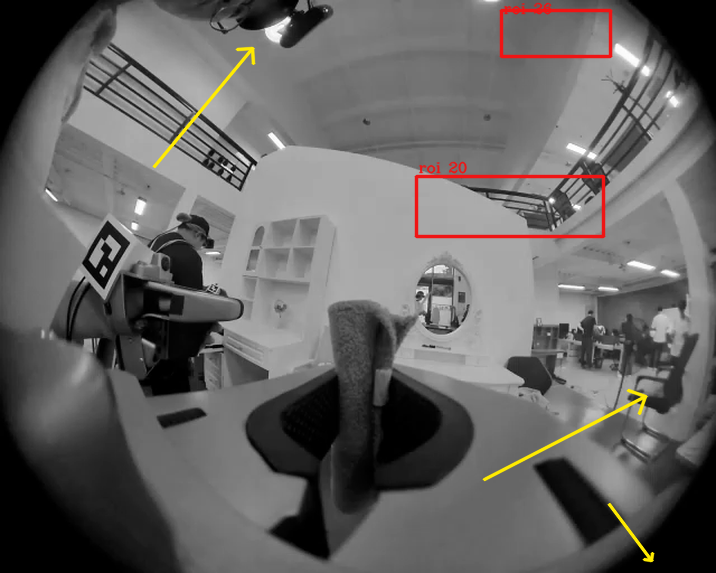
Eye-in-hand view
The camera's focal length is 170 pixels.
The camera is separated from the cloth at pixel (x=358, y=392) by 7 cm.
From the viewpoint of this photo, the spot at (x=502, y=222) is 121 cm away.
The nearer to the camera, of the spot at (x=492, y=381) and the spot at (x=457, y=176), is the spot at (x=492, y=381).
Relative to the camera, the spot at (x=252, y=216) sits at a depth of 222 cm.
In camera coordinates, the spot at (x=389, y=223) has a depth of 152 cm.
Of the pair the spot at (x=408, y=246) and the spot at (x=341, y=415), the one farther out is the spot at (x=408, y=246).
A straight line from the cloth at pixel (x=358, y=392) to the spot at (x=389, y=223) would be 160 cm long.
